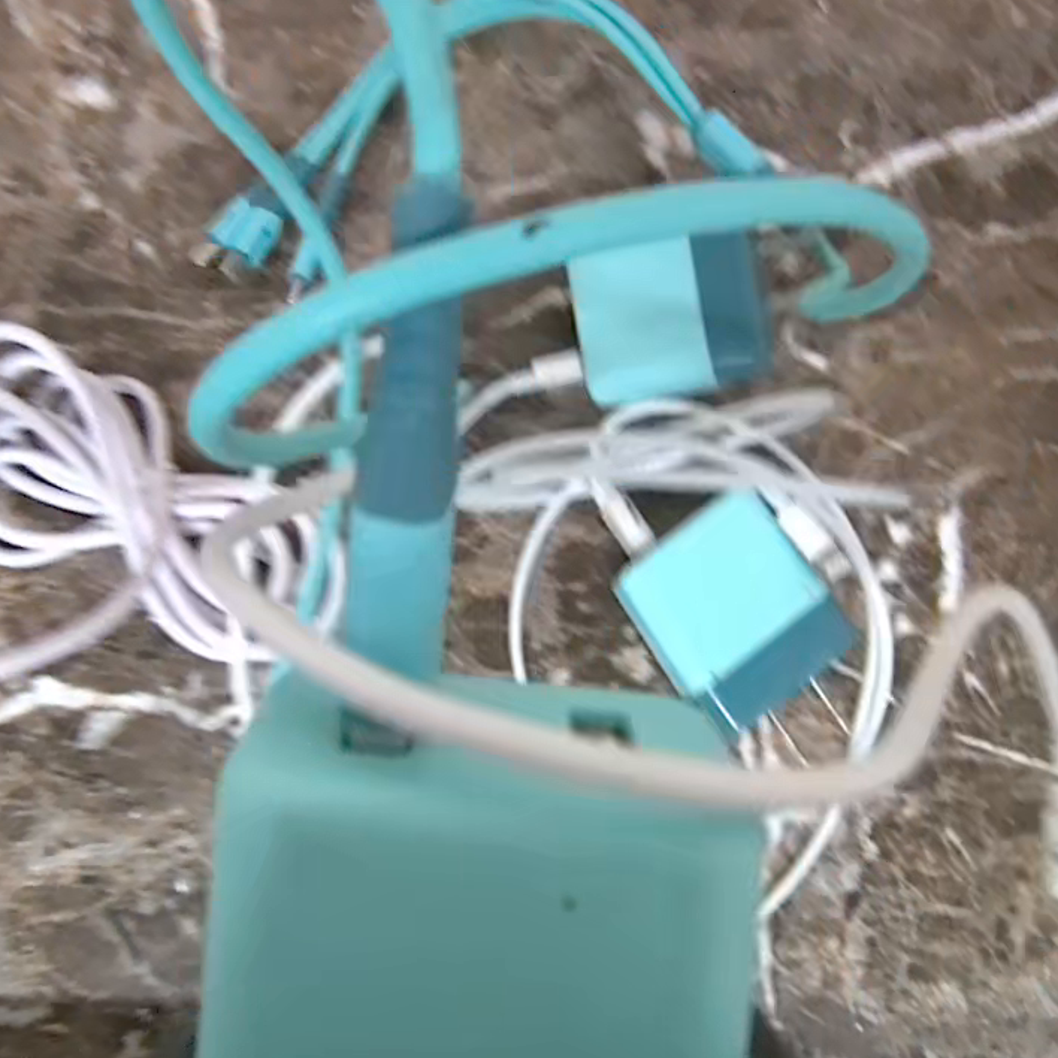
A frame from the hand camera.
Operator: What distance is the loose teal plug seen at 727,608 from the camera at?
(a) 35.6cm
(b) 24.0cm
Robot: b
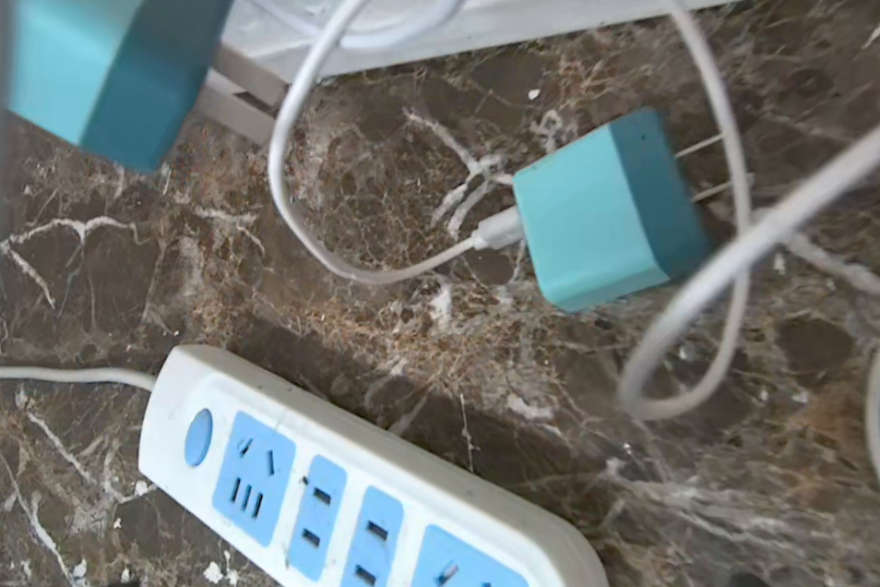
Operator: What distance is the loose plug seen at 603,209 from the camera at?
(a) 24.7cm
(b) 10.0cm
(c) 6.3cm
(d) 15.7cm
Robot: d
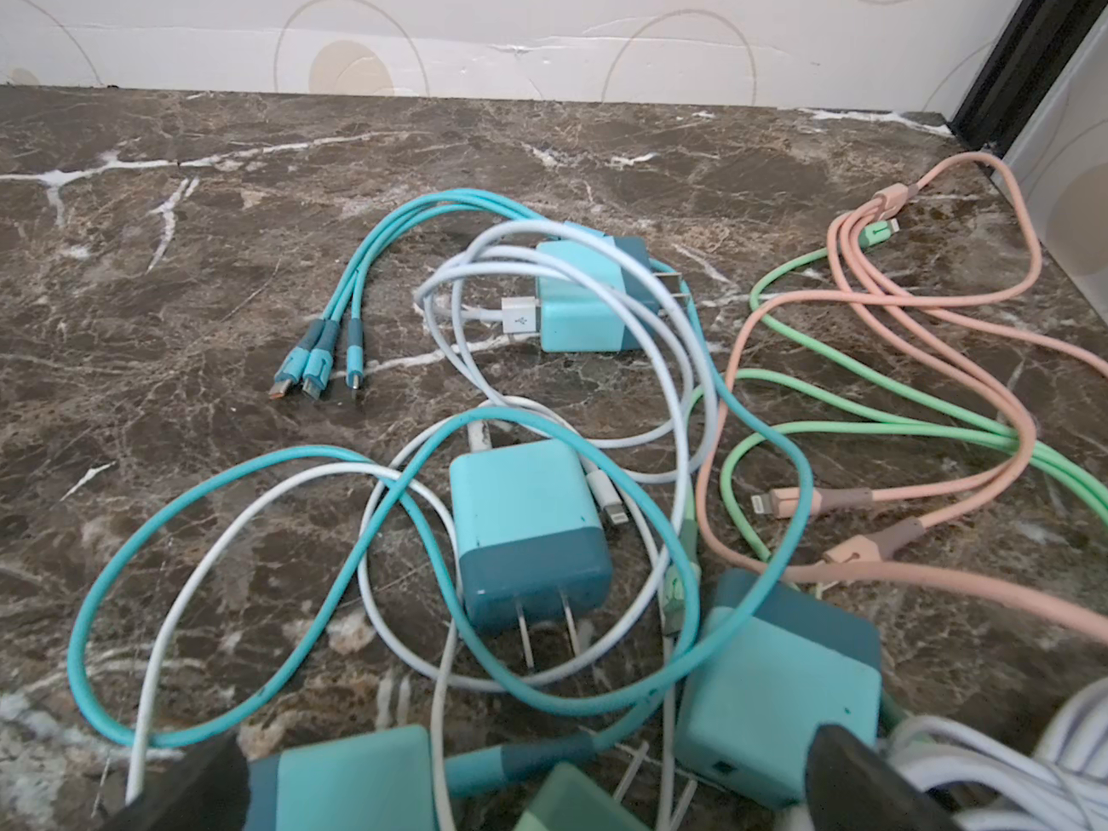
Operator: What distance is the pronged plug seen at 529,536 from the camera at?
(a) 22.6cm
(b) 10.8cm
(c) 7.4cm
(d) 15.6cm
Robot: d
